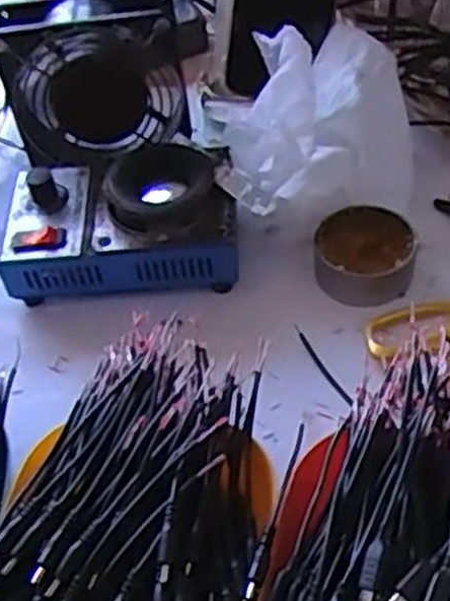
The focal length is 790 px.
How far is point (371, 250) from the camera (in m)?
0.500
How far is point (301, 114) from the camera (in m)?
0.506
